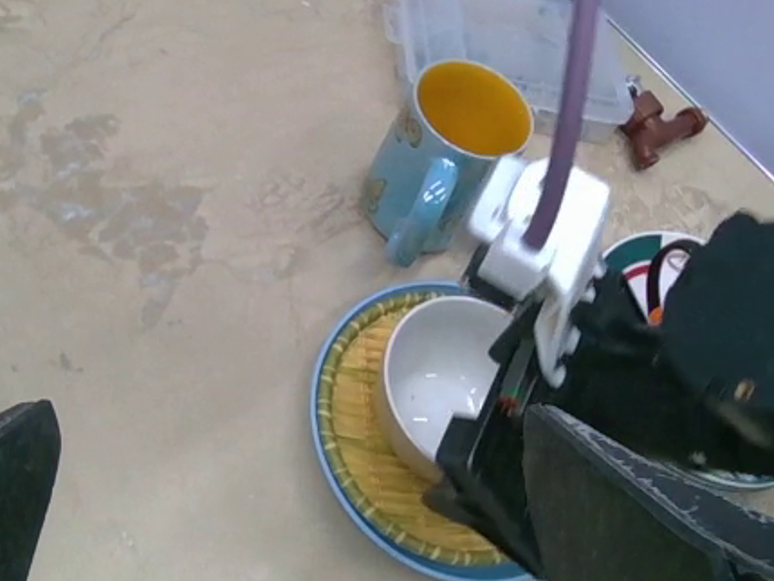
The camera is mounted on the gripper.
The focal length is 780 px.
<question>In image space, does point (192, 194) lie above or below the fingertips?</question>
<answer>above</answer>
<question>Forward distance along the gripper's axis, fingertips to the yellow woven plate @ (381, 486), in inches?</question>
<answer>approximately 5.5 in</answer>
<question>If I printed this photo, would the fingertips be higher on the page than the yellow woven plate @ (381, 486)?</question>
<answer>yes</answer>
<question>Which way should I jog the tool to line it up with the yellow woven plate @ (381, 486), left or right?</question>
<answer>right</answer>
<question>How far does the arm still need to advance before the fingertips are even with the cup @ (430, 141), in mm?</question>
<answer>approximately 312 mm</answer>
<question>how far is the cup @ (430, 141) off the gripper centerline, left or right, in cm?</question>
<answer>right 7.2 cm</answer>
